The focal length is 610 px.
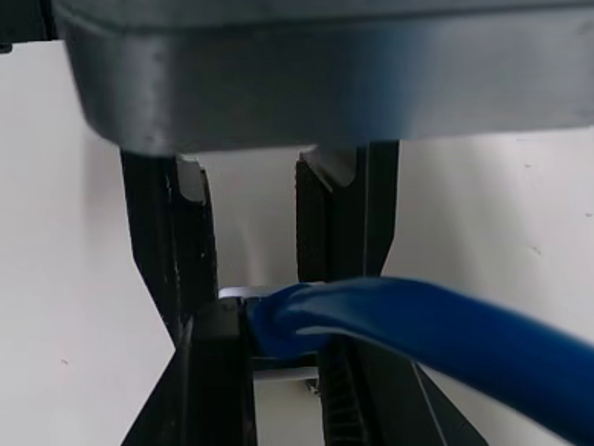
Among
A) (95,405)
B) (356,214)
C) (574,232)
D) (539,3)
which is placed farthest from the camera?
(574,232)

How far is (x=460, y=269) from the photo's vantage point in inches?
5.99

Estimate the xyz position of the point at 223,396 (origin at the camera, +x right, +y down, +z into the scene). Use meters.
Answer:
(-0.008, 0.020, 0.068)

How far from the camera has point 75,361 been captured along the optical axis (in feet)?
0.43

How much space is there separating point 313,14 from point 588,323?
12.7 cm

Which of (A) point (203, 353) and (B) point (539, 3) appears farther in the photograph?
(A) point (203, 353)

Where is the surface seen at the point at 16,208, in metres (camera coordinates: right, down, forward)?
(-0.072, -0.004, 0.148)

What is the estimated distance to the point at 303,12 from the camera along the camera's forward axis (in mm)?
48

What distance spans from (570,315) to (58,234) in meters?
0.12

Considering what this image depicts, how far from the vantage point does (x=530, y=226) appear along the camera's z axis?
0.522 ft

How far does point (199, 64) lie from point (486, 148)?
5.20 inches

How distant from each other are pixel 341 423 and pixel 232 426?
0.59 inches

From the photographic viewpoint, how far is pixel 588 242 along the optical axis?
0.520 ft

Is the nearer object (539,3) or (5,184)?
(539,3)

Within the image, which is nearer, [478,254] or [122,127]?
[122,127]

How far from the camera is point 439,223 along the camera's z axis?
15.7 centimetres

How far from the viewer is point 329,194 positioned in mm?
105

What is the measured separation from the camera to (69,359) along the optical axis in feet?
0.43

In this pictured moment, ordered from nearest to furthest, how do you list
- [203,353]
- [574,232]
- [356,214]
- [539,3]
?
1. [539,3]
2. [203,353]
3. [356,214]
4. [574,232]

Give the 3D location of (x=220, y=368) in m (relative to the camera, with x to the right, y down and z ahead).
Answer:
(-0.009, 0.018, 0.072)

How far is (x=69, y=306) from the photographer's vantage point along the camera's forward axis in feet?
0.45

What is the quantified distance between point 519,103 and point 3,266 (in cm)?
12.7

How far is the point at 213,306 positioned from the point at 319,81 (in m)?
0.05
